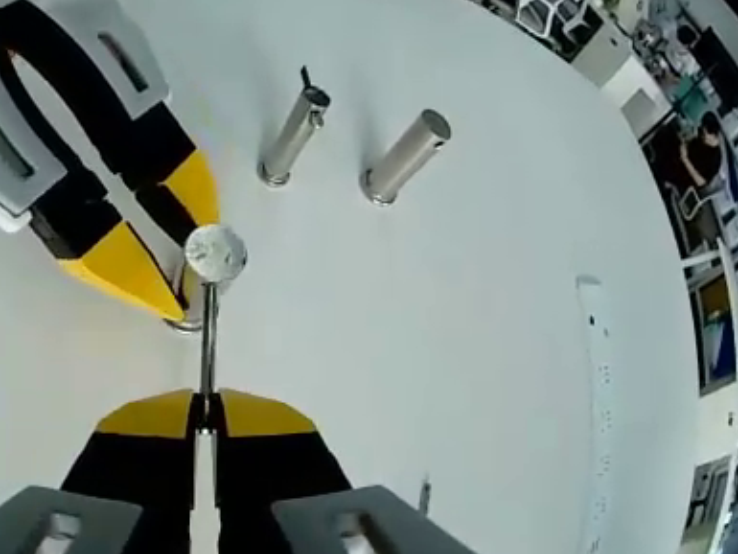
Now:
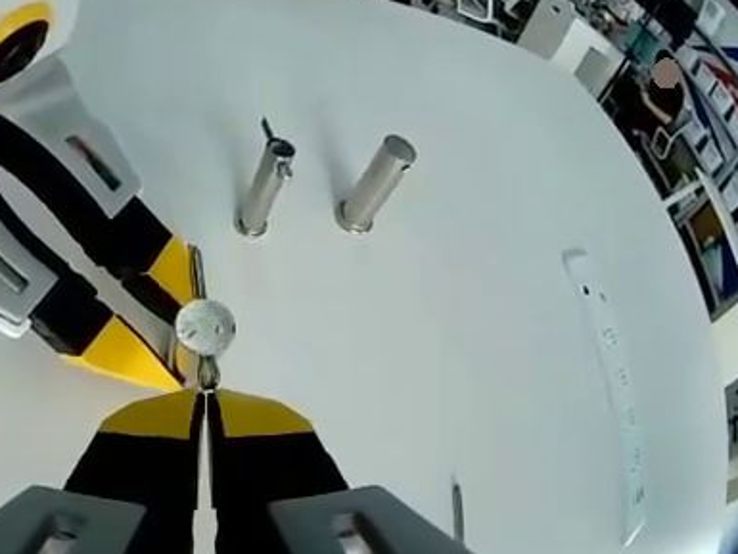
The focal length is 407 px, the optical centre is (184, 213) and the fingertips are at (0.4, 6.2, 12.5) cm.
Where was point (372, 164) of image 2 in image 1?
[406, 134]
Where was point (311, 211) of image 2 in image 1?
[336, 173]
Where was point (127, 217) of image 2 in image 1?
[150, 121]
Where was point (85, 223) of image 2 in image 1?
[105, 124]
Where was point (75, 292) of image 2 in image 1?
[84, 188]
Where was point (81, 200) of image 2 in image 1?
[104, 97]
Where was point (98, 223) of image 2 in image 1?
[119, 123]
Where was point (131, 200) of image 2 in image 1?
[157, 104]
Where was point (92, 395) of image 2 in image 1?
[88, 312]
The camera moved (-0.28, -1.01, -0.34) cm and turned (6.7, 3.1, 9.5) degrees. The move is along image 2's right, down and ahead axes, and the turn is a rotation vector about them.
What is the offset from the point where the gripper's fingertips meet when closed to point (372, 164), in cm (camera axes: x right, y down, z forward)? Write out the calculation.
In image 1: (406, 134)
Lens distortion: too large to triangulate
Depth by eye ≈ 20.1 cm
Right of the camera ≈ 10.1 cm
Down from the camera ≈ -2.7 cm
Offset = (right, down, depth) - fingertips = (10.1, -2.7, 20.1) - (0.4, 6.2, 12.5) = (9.7, -8.9, 7.6) cm
Is that point where the fingertips would close? no
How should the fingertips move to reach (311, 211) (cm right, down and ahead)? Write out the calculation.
In image 1: (336, 173)
Lens distortion: too large to triangulate
Depth by eye ≈ 23.9 cm
Right of the camera ≈ 7.7 cm
Down from the camera ≈ -0.1 cm
Offset = (right, down, depth) - fingertips = (7.7, -0.1, 23.9) - (0.4, 6.2, 12.5) = (7.3, -6.3, 11.4) cm
Is that point where the fingertips would close? no
